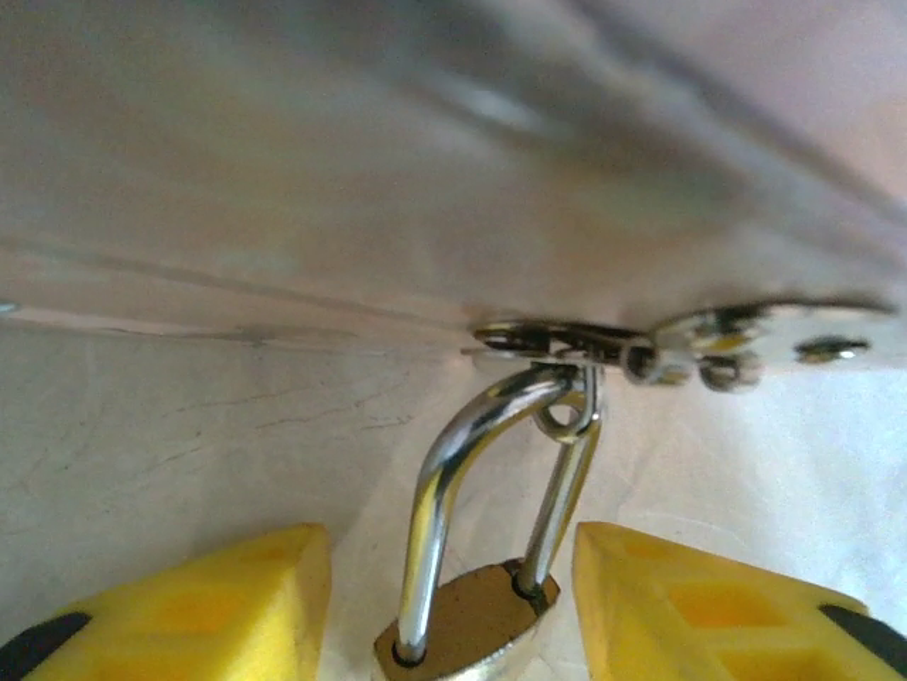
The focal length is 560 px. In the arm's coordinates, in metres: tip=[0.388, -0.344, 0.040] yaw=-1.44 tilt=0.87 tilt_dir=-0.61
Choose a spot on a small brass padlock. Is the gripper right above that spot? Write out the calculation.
Small brass padlock: at (464, 634)
Spot straight below the gripper: (396, 537)
Gap right in the image ≈ -0.002 m
Gap up in the image ≈ -0.011 m
Image right, in the arm's axes = (cos(yaw), sin(yaw)) = (cos(-1.44), sin(-1.44)) = (0.130, -0.991)
Image up, in the arm's axes = (-sin(yaw), cos(yaw)) = (0.991, 0.130)
Move = gap right × image right + gap up × image up = -0.002 × (0.130, -0.991) + (-0.011) × (0.991, 0.130) = (-0.011, 0.001) m
New position = tip + move = (0.388, -0.344) + (-0.011, 0.001) = (0.377, -0.343) m
Distance to move = √((-0.011)² + 0.001²) = 0.011 m
Lined up (within 0.02 m)? 0.011 < 0.02, so yes
